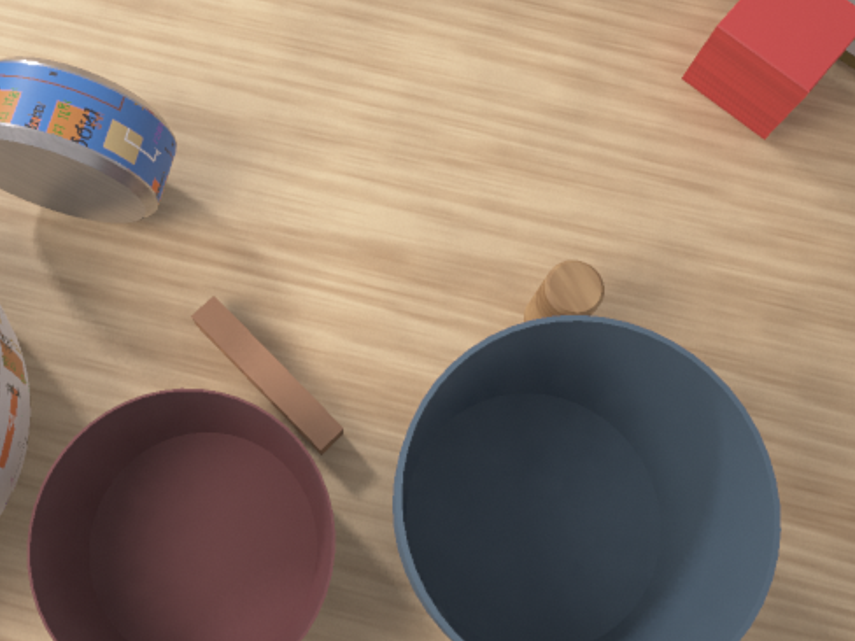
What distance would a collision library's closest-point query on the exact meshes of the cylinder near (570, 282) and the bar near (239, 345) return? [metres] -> 0.090 metres
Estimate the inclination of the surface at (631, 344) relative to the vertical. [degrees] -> 1°
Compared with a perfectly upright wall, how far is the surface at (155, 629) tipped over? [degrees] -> 90°
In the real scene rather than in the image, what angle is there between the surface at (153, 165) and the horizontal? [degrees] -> 75°
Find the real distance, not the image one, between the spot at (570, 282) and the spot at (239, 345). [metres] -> 0.135 metres
